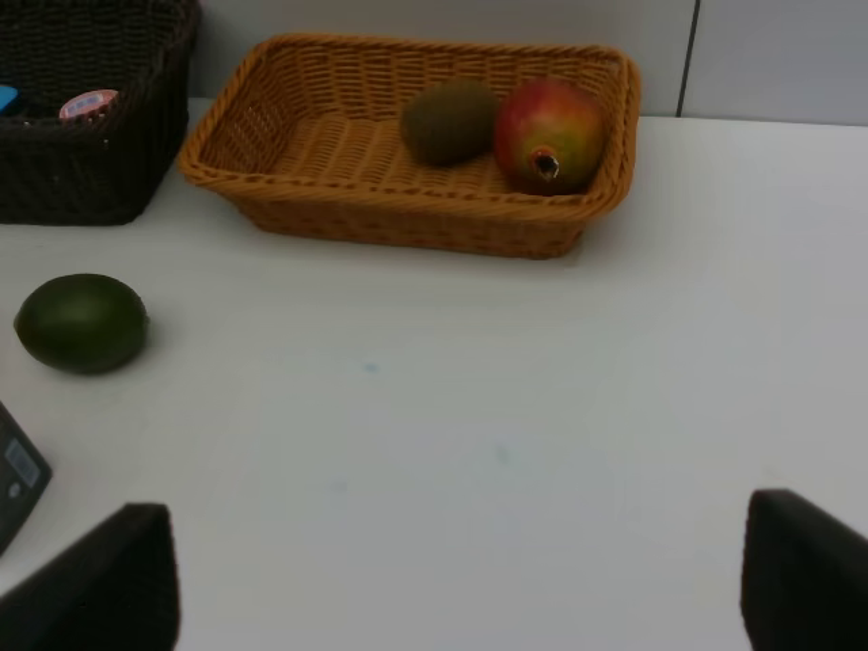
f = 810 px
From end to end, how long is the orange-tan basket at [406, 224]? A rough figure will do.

Approx. 12 inches.

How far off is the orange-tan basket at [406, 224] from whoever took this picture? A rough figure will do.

Approx. 22 inches.

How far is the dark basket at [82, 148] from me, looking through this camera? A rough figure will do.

Approx. 21 inches.

